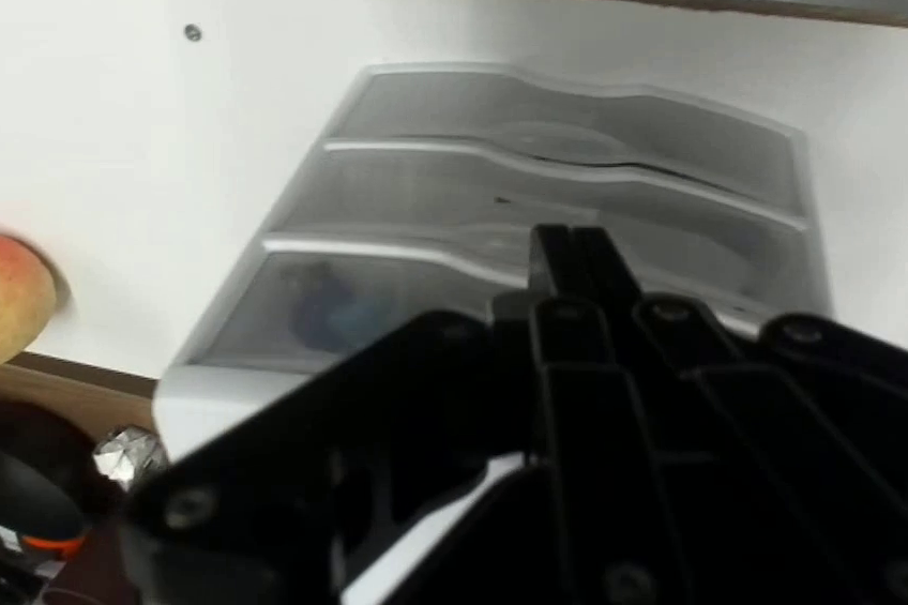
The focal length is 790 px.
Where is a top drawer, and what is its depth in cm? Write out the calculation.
Position in the image: (579, 124)
Edge pixels: (357, 91), (796, 164)
Size in the image = sqrt((796 - 357)**2 + (164 - 91)**2) = 445 px
Physical size ~ 16.4 cm
Depth = focal length * physical size / size in the image = 790 * 16.4 / 445 = 29.1 cm
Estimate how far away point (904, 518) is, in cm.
7.5
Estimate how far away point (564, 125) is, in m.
0.272
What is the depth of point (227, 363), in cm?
20.4
